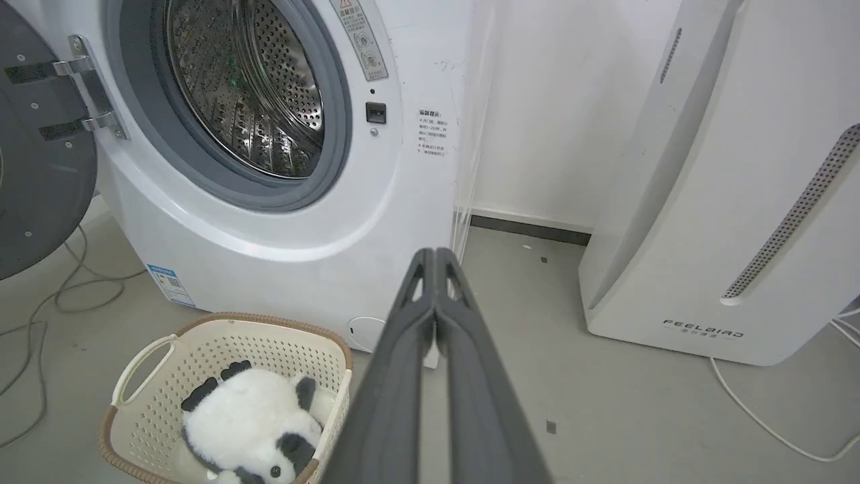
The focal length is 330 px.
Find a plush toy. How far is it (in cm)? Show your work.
Position in the image: (252, 432)
Endpoints: (183, 422), (317, 422)
Apparent size = 317 - 183 = 134 px
Real size ≈ 17.7 cm
Distance from the camera = focal length · real size / apparent size = 330 · 17.7 / 134 = 43.6 cm
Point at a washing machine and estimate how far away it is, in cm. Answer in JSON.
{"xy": [264, 122], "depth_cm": 58.6}
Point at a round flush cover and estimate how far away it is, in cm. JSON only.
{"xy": [67, 182], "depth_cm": 44.5}
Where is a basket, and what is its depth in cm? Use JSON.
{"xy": [287, 347], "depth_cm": 55.9}
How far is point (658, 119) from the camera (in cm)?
50.4
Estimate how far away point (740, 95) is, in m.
0.377
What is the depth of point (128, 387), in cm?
58.4
